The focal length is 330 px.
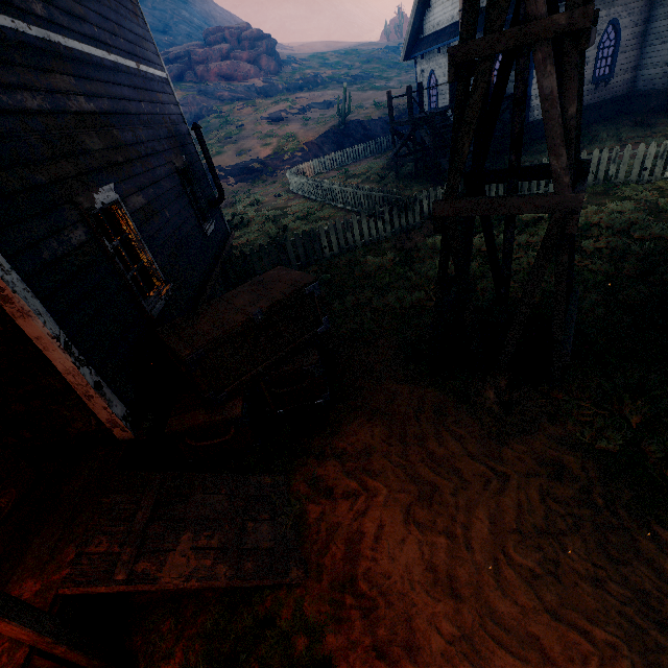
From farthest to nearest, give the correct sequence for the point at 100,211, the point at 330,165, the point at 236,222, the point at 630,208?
the point at 330,165
the point at 236,222
the point at 630,208
the point at 100,211

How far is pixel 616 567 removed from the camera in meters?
2.79

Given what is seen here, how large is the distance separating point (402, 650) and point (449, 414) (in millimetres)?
2403

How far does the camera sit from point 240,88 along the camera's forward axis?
39188mm

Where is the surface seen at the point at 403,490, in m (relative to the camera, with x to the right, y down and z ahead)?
(0.72, 1.61, 3.44)

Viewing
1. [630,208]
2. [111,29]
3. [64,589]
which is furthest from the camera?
[630,208]

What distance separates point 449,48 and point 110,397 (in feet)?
16.0

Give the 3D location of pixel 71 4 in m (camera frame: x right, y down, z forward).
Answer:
(-3.80, -4.77, 4.84)

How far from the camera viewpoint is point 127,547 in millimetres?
2930

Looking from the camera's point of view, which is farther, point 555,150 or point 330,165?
point 330,165

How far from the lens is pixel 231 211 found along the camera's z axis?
1853 cm

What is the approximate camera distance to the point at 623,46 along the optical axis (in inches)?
598

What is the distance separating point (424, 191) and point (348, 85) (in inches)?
1635

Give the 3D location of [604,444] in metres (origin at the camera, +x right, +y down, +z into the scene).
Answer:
(2.90, 1.18, 3.58)

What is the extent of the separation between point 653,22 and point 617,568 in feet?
75.5

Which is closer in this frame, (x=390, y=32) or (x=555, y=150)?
(x=555, y=150)

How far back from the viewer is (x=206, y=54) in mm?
40188

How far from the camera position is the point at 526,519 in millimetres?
3201

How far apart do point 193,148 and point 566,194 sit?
905 cm

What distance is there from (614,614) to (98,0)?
10.4 metres

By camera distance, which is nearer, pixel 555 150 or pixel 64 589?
pixel 64 589

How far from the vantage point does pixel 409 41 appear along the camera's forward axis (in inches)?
817

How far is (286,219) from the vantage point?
14047mm
